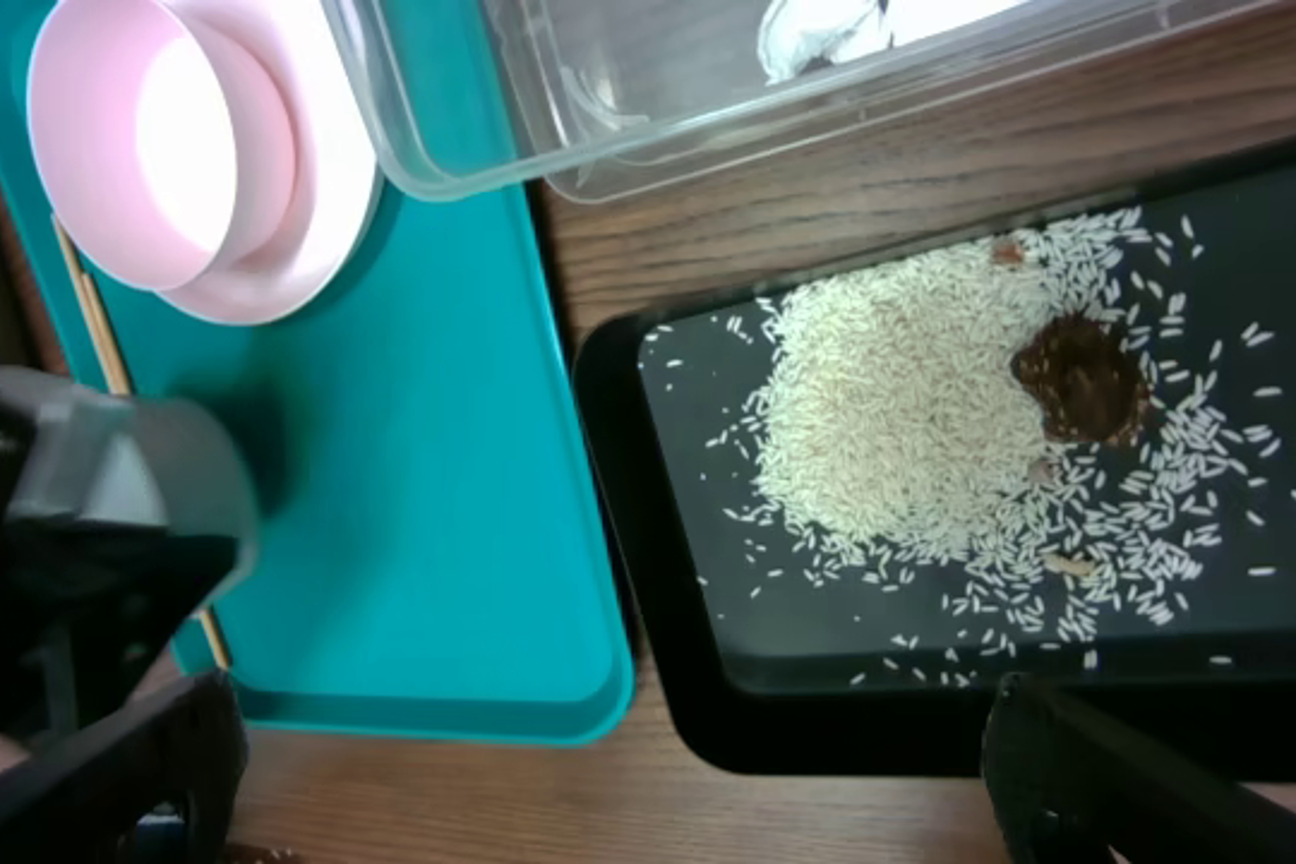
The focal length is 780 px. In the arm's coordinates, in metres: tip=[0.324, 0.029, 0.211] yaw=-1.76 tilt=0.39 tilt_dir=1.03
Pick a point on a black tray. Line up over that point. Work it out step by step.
Black tray: at (1275, 716)
Spot straight below the gripper: (822, 363)
Error right in the image ≈ 0.156 m
Error up in the image ≈ -0.106 m
Image right, in the arm's axes = (cos(yaw), sin(yaw)) = (cos(-1.76), sin(-1.76)) = (-0.188, -0.982)
Image up, in the arm's axes = (-sin(yaw), cos(yaw)) = (0.982, -0.188)
Move = error right * image right + error up * image up = 0.156 * (-0.188, -0.982) + (-0.106) * (0.982, -0.188) = (-0.133, -0.133) m
Goal = tip + move = (0.324, 0.029) + (-0.133, -0.133) = (0.191, -0.104) m
Length of the move = sqrt((-0.133)^2 + (-0.133)^2) = 0.188 m
Lined up already (within 0.02 m)? 0.188 >= 0.02, so no
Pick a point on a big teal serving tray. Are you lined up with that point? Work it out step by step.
Big teal serving tray: at (421, 620)
Spot straight below the gripper: (822, 363)
Error right in the image ≈ -0.190 m
Error up in the image ≈ -0.151 m
Image right, in the arm's axes = (cos(yaw), sin(yaw)) = (cos(-1.76), sin(-1.76)) = (-0.188, -0.982)
Image up, in the arm's axes = (-sin(yaw), cos(yaw)) = (0.982, -0.188)
Move = error right * image right + error up * image up = -0.190 * (-0.188, -0.982) + (-0.151) * (0.982, -0.188) = (-0.113, 0.215) m
Goal = tip + move = (0.324, 0.029) + (-0.113, 0.215) = (0.211, 0.244) m
Length of the move = sqrt((-0.113)^2 + 0.215^2) = 0.243 m
Lined up (within 0.02 m)? 0.243 >= 0.02, so no
